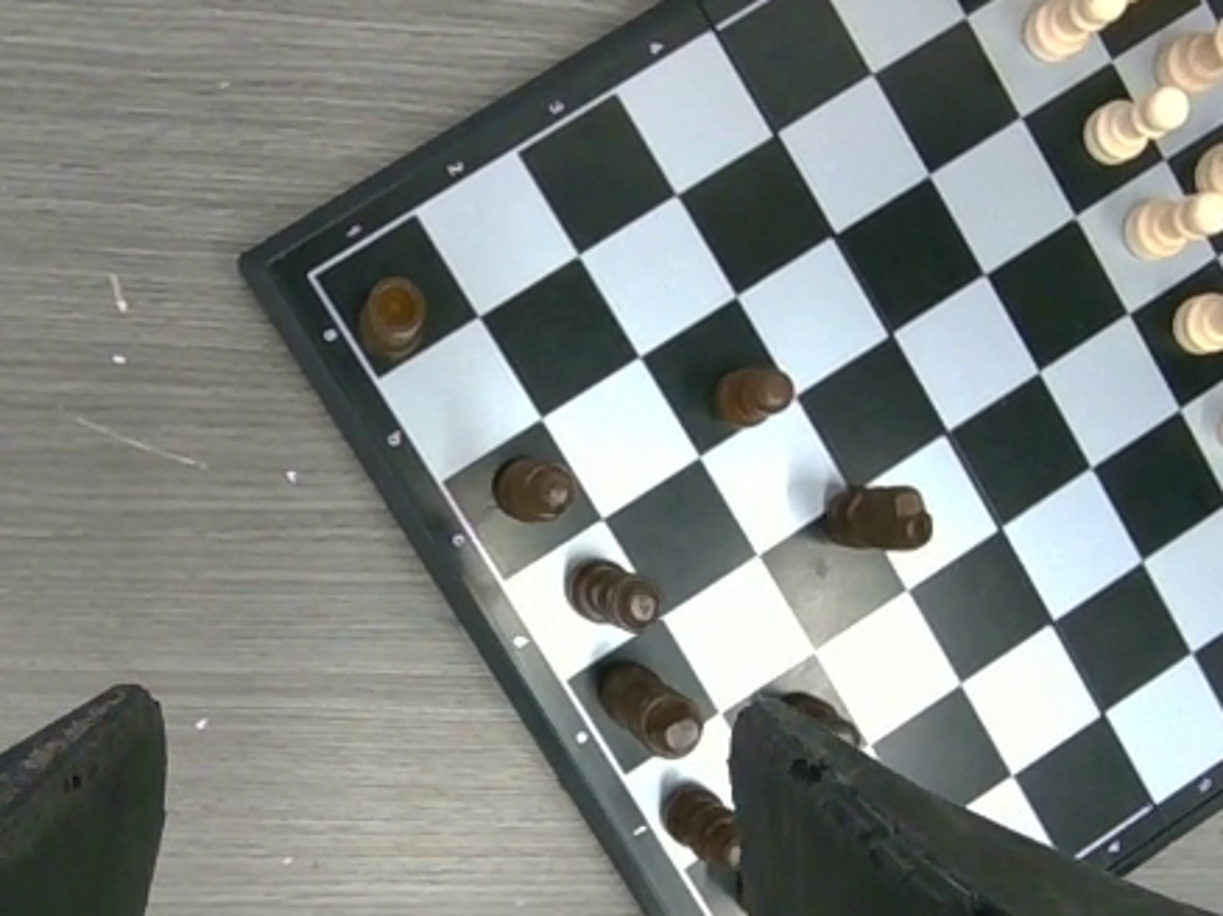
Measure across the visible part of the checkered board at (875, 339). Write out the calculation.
Real size ≈ 27.7 cm
Edges: (663, 3), (1183, 827)
Size in pixels = √((1183 - 663)² + (827 - 3)²) = 974 px
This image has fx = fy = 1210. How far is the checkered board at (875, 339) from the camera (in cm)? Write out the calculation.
Depth = focal length · real size / size in pixels = 1210 · 27.7 / 974 = 34.4 cm
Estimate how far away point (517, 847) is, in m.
0.35
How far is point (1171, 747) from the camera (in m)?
0.35
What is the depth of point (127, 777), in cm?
13.2
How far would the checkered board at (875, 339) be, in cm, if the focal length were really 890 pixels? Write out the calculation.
Depth = focal length · real size / size in pixels = 890 · 27.7 / 974 = 25.3 cm
